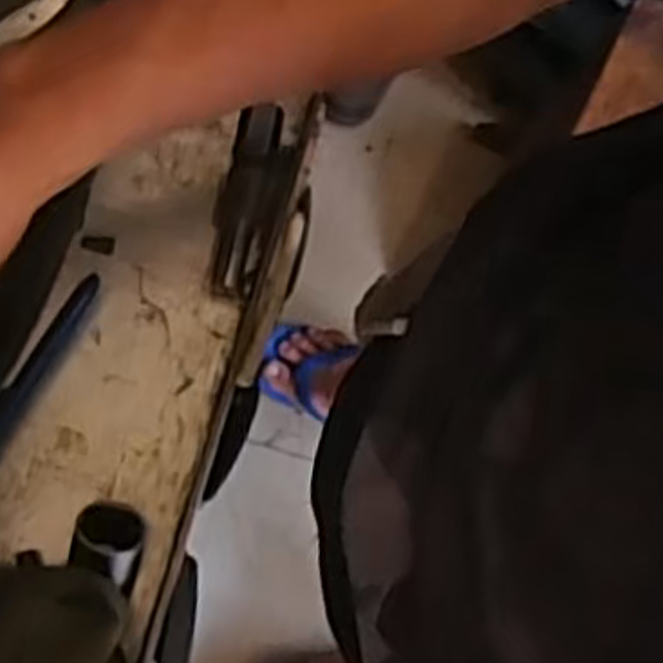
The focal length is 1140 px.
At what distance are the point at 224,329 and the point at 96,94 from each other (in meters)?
0.154

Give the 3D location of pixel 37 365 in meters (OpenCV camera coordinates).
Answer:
(-0.137, 0.016, 0.517)

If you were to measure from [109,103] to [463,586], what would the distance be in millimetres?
227

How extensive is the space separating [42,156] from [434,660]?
0.822 ft

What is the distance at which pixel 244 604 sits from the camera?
1291mm

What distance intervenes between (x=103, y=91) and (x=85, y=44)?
0.060 ft

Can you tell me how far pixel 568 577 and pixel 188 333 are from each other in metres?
0.228

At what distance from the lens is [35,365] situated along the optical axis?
516 mm

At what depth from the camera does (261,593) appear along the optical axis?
129.5cm

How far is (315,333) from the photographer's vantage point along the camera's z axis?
139.3 cm

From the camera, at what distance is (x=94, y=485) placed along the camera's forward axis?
0.510 meters

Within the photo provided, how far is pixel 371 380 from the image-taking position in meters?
0.524

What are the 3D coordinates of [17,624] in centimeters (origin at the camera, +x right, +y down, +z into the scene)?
(-11.3, 10.5, 40.1)

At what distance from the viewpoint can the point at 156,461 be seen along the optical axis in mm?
518

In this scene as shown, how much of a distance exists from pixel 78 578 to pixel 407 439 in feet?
0.487

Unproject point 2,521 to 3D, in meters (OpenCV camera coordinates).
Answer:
(-0.149, 0.086, 0.505)

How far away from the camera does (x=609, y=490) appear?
13.97 inches

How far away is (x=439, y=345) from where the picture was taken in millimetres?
488
